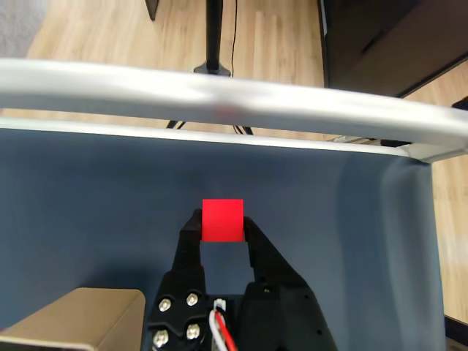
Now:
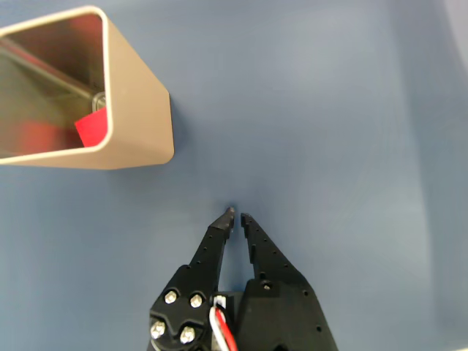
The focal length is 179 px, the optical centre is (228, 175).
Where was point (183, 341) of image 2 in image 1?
on the gripper
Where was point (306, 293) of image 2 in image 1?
on the gripper
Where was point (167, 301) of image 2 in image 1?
on the gripper
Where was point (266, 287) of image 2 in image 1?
on the gripper
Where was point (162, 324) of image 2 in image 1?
on the gripper
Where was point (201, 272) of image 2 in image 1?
on the gripper
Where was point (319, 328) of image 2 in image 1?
on the gripper
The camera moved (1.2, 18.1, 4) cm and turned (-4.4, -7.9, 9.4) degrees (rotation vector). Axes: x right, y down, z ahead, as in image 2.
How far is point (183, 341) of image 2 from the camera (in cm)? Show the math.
Same point in image 1: it moves with the camera, so can't triangulate
Depth ~ 6.5 cm
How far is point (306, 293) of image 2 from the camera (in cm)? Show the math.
Same point in image 1: it moves with the camera, so can't triangulate
Depth ~ 7.9 cm
